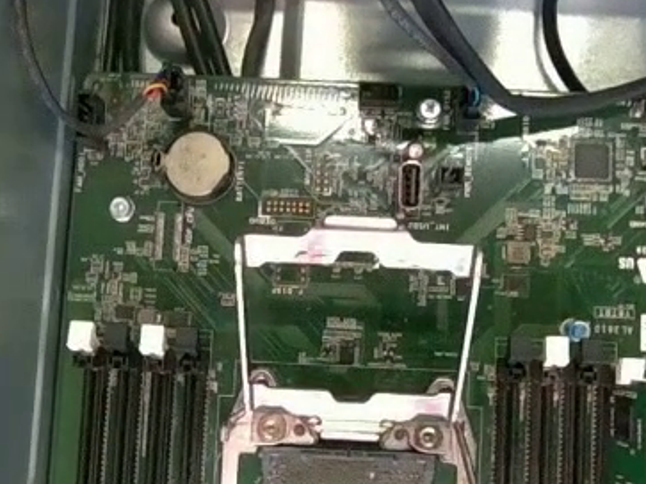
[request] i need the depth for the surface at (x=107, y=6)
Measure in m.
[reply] approx. 0.25 m
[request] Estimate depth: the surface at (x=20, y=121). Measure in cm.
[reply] approx. 20 cm
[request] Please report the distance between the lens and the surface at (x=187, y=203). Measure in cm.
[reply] approx. 22 cm
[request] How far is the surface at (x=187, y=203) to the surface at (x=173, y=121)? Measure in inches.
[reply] approx. 1 in
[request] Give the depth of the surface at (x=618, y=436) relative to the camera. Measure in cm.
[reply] approx. 19 cm
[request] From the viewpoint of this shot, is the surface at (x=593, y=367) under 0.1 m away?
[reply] no
